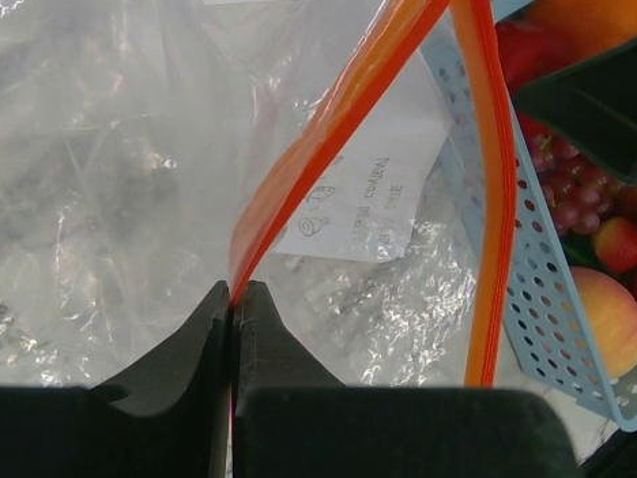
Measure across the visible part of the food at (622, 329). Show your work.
Actual size ≈ 6.4 cm
Edge pixels: (602, 273), (635, 363)
Size in the image = √((635 − 602)² + (363 − 273)²) = 96 px
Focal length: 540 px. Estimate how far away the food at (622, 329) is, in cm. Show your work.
Distance from the camera = focal length × actual size ÷ size in the image = 540 × 6.4 ÷ 96 = 36.0 cm
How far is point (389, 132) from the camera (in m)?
0.347
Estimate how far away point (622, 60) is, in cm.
23.0
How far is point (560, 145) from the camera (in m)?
0.365
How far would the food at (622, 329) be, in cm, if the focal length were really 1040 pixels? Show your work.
Distance from the camera = focal length × actual size ÷ size in the image = 1040 × 6.4 ÷ 96 = 69.3 cm
